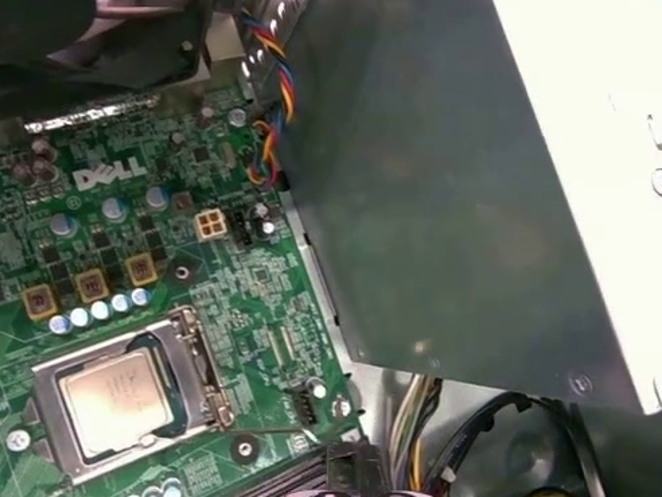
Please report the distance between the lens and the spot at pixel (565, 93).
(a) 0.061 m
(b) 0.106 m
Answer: (b)
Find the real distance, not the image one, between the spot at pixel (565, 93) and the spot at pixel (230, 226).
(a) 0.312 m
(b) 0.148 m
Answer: (b)
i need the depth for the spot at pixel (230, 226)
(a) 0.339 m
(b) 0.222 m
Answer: (b)
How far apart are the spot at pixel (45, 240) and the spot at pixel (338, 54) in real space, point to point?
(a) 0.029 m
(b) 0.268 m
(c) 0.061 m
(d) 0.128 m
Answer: (d)
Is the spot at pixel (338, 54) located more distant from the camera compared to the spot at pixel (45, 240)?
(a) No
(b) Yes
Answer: (a)
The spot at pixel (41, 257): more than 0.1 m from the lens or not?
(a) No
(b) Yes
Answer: (b)
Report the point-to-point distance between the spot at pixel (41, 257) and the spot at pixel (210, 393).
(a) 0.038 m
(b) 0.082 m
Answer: (b)
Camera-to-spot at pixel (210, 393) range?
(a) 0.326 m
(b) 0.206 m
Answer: (b)
